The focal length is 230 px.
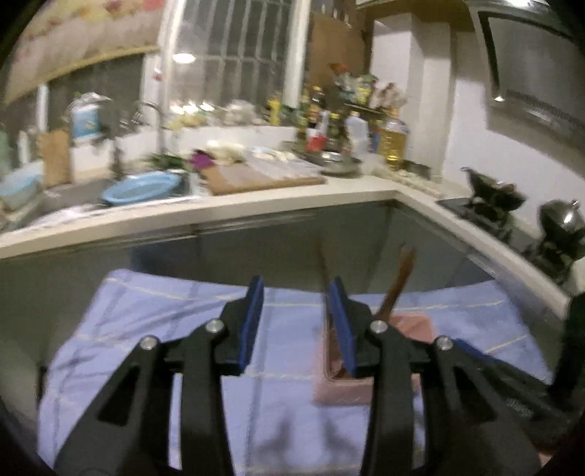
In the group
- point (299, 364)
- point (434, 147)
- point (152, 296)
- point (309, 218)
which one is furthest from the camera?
point (434, 147)

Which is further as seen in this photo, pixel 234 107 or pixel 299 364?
pixel 234 107

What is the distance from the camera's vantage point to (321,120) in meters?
1.07

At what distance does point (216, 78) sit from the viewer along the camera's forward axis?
0.96 m

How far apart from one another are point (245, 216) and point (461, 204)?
840 mm

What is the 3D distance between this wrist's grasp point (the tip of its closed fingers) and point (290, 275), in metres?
0.64

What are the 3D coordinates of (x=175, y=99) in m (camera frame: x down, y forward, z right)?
(-0.679, 0.890, -0.620)

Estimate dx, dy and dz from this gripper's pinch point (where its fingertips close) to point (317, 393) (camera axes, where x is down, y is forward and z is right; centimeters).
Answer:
(17.2, 10.3, 2.8)

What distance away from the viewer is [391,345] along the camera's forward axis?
0.213 ft

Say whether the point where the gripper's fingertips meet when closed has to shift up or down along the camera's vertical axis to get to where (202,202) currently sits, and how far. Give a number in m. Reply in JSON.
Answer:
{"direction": "up", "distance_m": 0.109}

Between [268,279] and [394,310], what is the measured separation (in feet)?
1.36

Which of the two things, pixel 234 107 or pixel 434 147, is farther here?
pixel 434 147

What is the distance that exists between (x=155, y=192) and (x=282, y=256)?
0.43 meters

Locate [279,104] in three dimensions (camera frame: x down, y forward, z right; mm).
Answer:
(-631, 1000, -83)

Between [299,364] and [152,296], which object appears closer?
[299,364]

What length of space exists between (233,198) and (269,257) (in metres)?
0.21

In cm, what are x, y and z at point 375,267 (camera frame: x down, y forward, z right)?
(17.0, 100.7, 37.1)

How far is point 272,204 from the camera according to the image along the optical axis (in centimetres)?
60.2

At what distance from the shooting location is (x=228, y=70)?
0.96m

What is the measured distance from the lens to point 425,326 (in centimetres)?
26.5

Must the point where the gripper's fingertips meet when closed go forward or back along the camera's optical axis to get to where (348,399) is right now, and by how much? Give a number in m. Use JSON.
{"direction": "forward", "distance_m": 0.105}

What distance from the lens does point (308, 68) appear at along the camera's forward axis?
3.259ft

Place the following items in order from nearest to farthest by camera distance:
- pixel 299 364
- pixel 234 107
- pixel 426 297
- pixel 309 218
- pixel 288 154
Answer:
pixel 299 364 < pixel 426 297 < pixel 309 218 < pixel 288 154 < pixel 234 107

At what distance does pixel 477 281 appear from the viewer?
555 millimetres

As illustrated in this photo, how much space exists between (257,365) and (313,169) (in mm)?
631

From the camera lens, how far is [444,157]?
103.4cm

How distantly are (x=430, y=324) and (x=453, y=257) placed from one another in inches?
20.66
